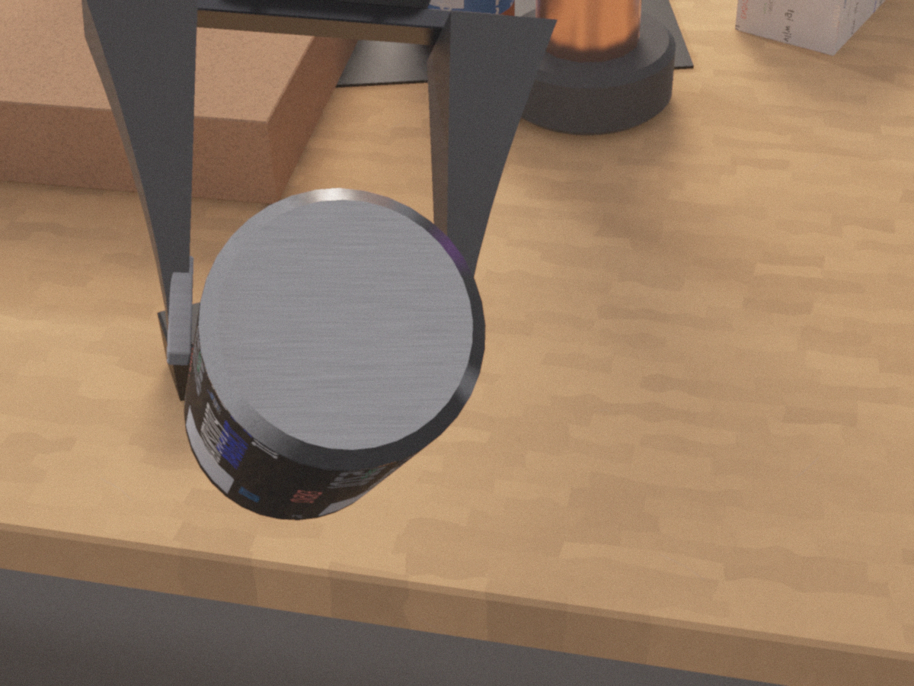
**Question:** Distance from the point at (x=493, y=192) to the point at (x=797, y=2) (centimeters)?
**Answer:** Roughly 50.4 centimetres in a straight line.

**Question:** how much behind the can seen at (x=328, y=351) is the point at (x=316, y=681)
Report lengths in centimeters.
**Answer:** 114.6 centimetres, approximately.

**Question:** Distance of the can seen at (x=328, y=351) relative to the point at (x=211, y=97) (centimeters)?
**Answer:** 43.0 centimetres or so.

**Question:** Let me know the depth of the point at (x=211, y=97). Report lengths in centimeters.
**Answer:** It's 72.7 centimetres away.

